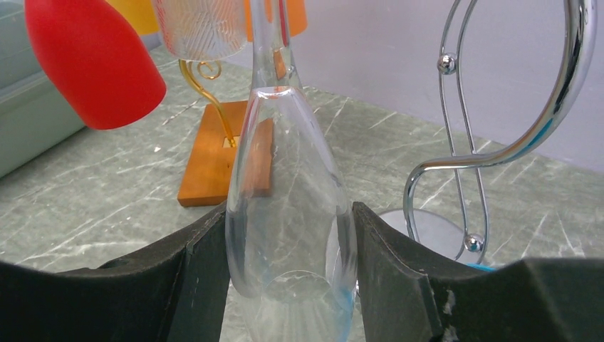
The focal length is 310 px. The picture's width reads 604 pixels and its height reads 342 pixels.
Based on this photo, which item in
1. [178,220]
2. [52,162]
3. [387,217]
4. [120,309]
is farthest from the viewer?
[52,162]

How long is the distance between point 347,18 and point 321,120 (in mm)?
163

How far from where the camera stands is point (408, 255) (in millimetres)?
83

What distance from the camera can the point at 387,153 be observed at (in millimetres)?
462

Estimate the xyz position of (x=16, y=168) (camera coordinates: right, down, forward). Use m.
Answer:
(-0.475, -0.002, 0.498)

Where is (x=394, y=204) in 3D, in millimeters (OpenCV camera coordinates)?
(113, 46, 399)

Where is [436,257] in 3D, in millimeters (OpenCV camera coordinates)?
(34, 23, 82)

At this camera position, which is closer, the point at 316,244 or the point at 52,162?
the point at 316,244

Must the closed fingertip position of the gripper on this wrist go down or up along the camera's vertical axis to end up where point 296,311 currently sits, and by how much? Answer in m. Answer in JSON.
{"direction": "down", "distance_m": 0.044}

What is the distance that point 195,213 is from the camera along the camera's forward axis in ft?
1.36

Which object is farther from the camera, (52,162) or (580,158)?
(52,162)

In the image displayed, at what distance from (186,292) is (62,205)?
1.584 ft

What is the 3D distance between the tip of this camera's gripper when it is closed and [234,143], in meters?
0.34

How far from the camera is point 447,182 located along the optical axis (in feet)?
1.37

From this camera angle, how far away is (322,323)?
0.14 meters

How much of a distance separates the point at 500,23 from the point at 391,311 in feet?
1.37

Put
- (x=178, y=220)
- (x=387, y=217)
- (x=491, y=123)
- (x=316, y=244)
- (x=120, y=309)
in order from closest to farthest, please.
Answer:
(x=120, y=309) < (x=316, y=244) < (x=387, y=217) < (x=178, y=220) < (x=491, y=123)

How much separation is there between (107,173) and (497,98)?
1.930 ft

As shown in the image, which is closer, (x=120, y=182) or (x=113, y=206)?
(x=113, y=206)

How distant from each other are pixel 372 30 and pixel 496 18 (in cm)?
16.5

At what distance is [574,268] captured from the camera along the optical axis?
0.03m

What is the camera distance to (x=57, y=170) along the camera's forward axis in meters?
0.49

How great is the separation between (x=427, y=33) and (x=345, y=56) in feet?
0.47

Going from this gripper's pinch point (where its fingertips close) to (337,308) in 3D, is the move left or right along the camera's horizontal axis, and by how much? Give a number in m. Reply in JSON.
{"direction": "right", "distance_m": 0.019}

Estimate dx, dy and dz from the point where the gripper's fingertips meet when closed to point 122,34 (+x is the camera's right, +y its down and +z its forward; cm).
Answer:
(-14.2, -12.6, 9.5)

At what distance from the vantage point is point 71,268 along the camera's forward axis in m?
0.37

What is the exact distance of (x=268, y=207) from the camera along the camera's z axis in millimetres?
128
